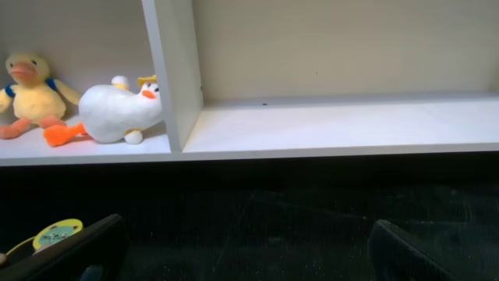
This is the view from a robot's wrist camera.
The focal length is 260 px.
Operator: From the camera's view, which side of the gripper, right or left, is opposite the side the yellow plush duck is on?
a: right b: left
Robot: a
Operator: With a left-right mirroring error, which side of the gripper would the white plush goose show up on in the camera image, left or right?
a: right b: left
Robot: a
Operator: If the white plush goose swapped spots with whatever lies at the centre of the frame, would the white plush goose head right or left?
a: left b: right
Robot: b
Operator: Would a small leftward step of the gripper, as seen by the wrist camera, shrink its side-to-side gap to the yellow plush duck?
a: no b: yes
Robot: b
